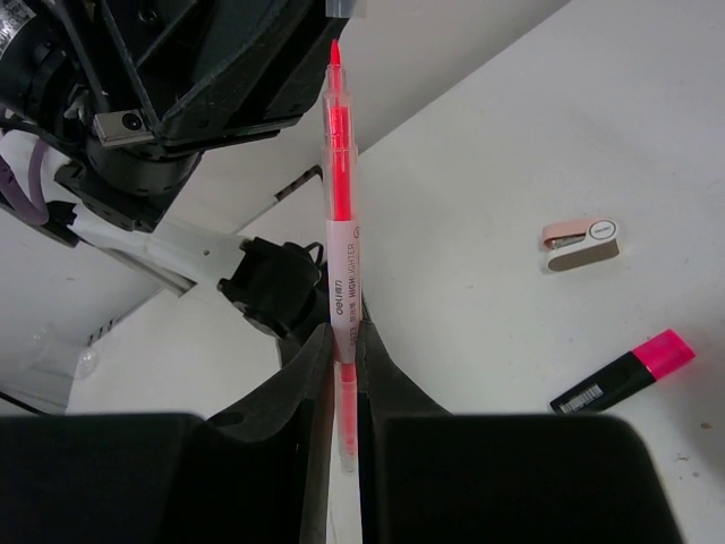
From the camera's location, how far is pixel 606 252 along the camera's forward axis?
38.3cm

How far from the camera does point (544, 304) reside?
0.40 meters

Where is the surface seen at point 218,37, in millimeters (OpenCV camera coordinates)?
(-43, -69, 130)

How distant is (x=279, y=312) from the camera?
1.378 feet

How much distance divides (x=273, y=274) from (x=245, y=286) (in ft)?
0.09

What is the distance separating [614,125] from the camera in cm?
45.9

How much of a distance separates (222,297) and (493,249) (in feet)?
1.42

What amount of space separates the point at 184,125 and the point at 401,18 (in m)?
0.56

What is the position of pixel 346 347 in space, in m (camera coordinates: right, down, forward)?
(-0.005, 0.021, 0.128)

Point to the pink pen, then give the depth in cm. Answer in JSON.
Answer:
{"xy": [341, 217], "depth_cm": 12.2}

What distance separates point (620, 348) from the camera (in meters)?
0.35

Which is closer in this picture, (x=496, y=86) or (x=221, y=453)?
(x=221, y=453)

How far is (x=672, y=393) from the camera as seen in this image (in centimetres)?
31.5

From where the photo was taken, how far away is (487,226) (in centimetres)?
48.4

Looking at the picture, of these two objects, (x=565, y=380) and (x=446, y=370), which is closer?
(x=565, y=380)

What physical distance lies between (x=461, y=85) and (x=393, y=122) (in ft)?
0.39

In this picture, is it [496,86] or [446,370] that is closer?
[446,370]

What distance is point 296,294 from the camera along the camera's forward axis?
43.1 cm
